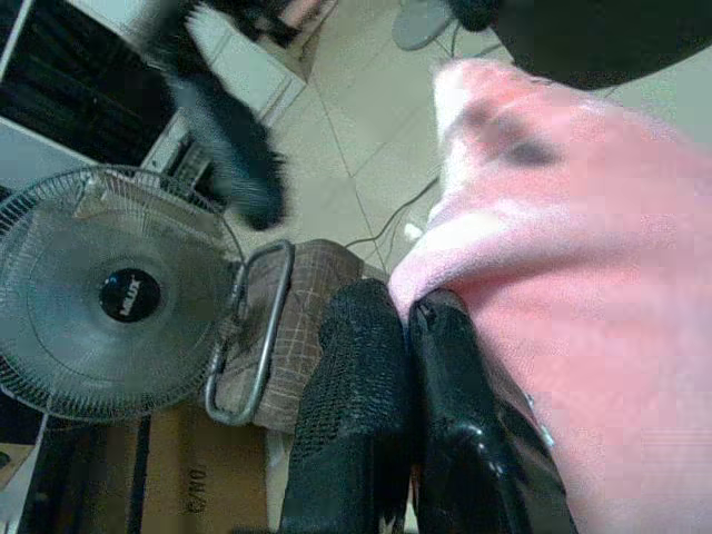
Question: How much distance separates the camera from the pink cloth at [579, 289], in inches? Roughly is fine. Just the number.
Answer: 4

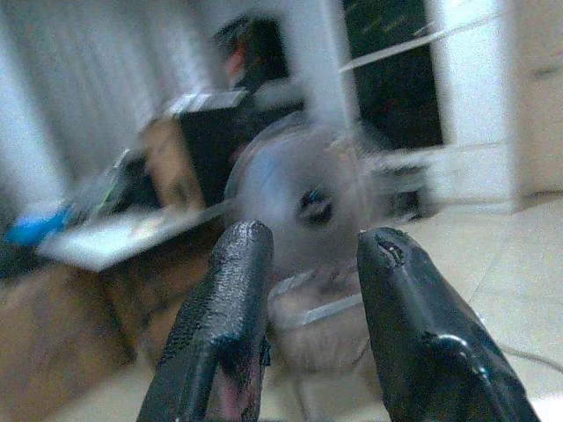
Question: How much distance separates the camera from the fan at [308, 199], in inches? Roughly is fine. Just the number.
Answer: 36

